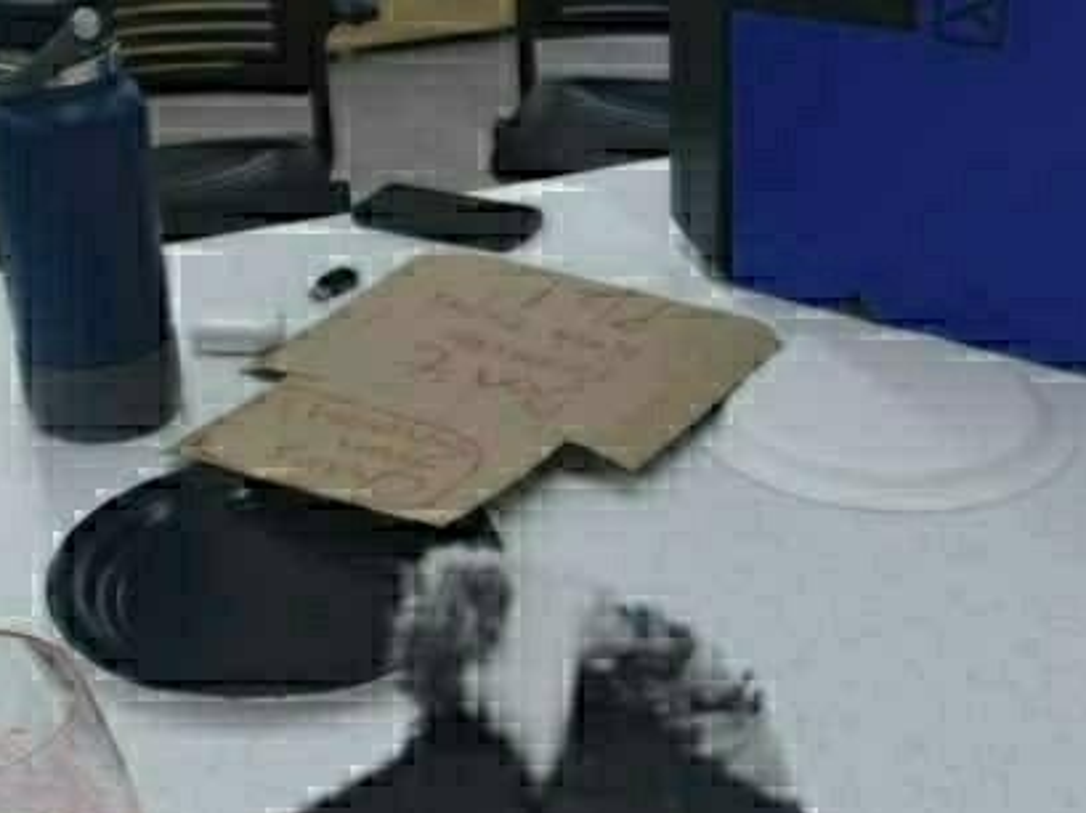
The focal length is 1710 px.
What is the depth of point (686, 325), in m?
1.024
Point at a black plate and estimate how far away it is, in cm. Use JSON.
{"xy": [237, 572], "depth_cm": 83.6}
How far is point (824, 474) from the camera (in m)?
0.912
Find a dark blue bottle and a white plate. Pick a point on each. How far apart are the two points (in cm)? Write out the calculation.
Dark blue bottle: at (78, 224), depth ~ 87.3 cm
White plate: at (888, 423), depth ~ 95.1 cm
Gap in the image plane ~ 43.7 cm
Depth gap = 95.1 - 87.3 = 7.8 cm
Total distance = sqrt(gap in the image plane**2 + depth gap**2) = sqrt(43.7**2 + 7.8**2) = 44.4 cm
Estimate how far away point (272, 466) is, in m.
0.884
